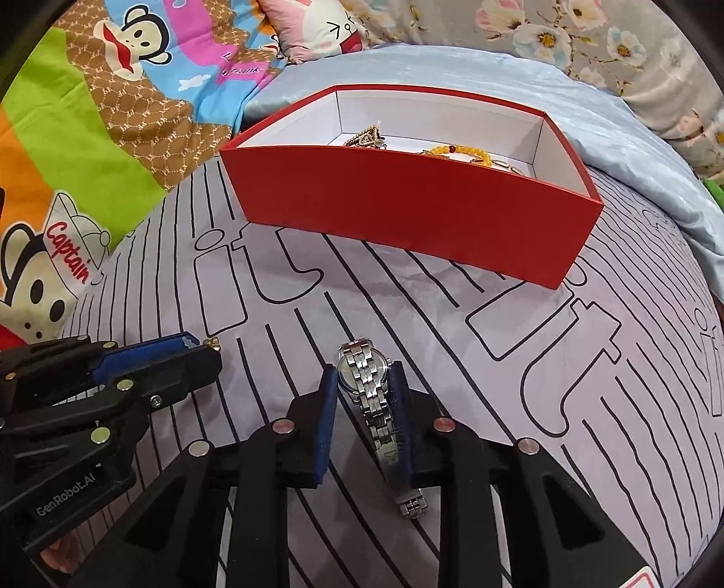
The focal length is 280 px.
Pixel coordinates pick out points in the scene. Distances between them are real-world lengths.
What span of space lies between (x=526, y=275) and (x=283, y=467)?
6.13 inches

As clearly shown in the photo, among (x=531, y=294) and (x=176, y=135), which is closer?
(x=531, y=294)

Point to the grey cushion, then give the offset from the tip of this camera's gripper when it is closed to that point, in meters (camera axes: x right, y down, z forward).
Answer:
[453,344], offset (0.043, -0.017, 0.004)

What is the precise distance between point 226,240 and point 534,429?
23.2 cm

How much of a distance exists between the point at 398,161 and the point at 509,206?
0.188ft

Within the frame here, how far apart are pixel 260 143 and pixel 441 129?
18.5cm

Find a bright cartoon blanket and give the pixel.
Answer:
(91,136)

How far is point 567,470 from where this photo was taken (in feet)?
0.290

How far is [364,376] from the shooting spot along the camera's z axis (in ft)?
0.372

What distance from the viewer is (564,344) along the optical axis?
4.88 inches

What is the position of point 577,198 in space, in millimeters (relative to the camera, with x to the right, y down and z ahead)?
(98, -48, 94)

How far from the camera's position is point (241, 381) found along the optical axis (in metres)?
0.131

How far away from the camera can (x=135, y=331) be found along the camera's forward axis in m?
0.153

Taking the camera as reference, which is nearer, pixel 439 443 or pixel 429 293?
pixel 439 443

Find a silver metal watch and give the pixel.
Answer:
[364, 371]

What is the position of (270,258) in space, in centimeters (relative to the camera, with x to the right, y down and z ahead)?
(-6.1, -3.0, 17.6)

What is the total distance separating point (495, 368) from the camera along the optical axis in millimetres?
123

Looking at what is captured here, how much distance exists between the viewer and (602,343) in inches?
4.71

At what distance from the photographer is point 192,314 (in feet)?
0.513

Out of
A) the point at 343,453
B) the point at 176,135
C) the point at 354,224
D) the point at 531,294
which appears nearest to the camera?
the point at 343,453
